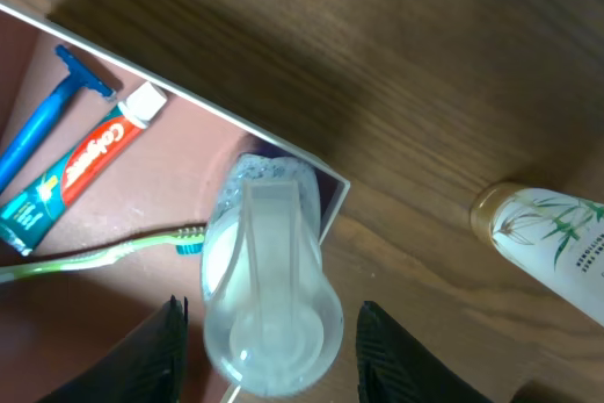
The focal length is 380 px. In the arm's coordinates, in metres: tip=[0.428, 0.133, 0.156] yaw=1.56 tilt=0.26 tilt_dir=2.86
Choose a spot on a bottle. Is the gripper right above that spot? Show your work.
Bottle: at (570, 238)
Where the gripper would land: (269, 330)
Gap right in the image ≈ 0.156 m
Gap up in the image ≈ -0.004 m
Image right, in the arm's axes = (cos(yaw), sin(yaw)) = (cos(1.56), sin(1.56)) = (0.011, 1.000)
Image up, in the arm's axes = (-sin(yaw), cos(yaw)) = (-1.000, 0.011)
Move = gap right × image right + gap up × image up = 0.156 × (0.011, 1.000) + (-0.004) × (-1.000, 0.011) = (0.006, 0.156) m
Goal = tip + move = (0.428, 0.133) + (0.006, 0.156) = (0.434, 0.289) m
Distance to move = √(0.006² + 0.156²) = 0.156 m
Lined up (within 0.02 m)? 0.156 ≥ 0.02, so no
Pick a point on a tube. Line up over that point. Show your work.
Tube: at (22, 221)
Where the gripper would land: (269, 330)
Gap right in the image ≈ -0.151 m
Gap up in the image ≈ -0.012 m (measured in the arm's xy plane; from this camera angle, the point appears above the landing spot)
Image right, in the arm's axes = (cos(yaw), sin(yaw)) = (cos(1.56), sin(1.56)) = (0.011, 1.000)
Image up, in the arm's axes = (-sin(yaw), cos(yaw)) = (-1.000, 0.011)
Move = gap right × image right + gap up × image up = -0.151 × (0.011, 1.000) + (-0.012) × (-1.000, 0.011) = (0.010, -0.151) m
Goal = tip + move = (0.428, 0.133) + (0.010, -0.151) = (0.438, -0.018) m
Distance to move = √(0.010² + (-0.151)²) = 0.151 m
Lined up before the move (within 0.02 m)? 0.151 ≥ 0.02, so no
